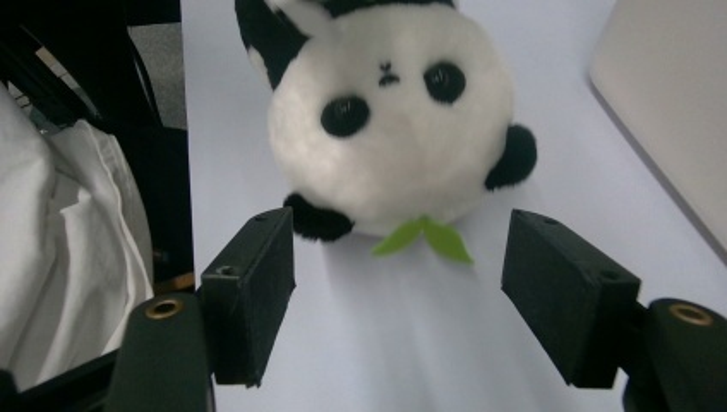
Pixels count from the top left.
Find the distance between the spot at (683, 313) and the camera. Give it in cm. I'd say 6.3 cm.
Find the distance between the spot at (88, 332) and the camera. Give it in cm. I'd say 27.6 cm.
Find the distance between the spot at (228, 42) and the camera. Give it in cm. I'd say 36.2 cm.
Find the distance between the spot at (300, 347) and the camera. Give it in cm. I'd say 21.1 cm.
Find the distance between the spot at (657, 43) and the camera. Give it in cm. I'd say 22.7 cm.
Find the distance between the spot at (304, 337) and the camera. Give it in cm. I'd say 21.4 cm.
